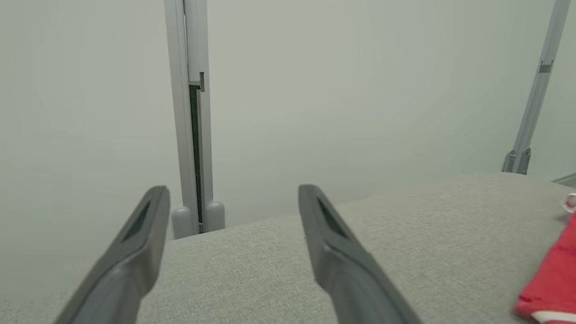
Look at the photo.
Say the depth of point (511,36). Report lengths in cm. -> 93.7 centimetres.
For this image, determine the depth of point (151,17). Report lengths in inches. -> 20.3 inches.
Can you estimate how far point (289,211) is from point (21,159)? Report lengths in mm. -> 553 millimetres.
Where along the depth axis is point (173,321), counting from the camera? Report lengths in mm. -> 221 millimetres.
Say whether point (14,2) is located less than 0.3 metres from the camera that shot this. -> Nope.
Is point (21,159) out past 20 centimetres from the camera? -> Yep.
